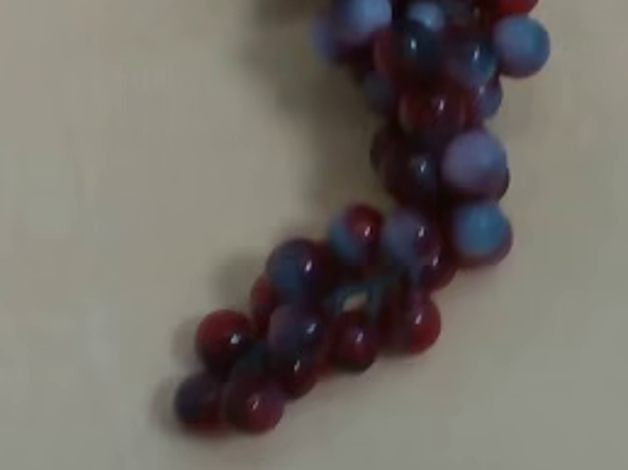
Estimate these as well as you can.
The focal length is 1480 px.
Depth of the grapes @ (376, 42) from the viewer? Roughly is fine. Maybe 42cm.
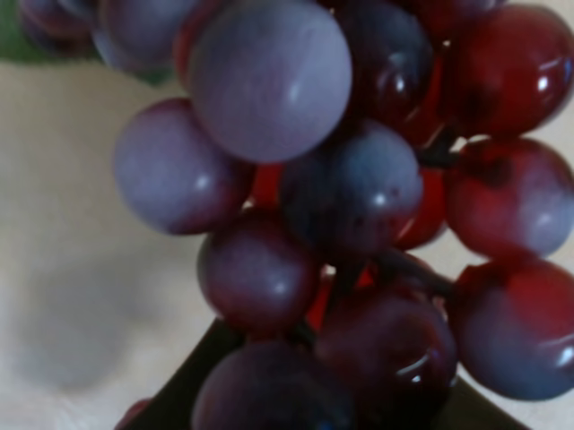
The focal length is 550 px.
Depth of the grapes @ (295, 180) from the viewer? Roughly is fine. Maybe 8cm.
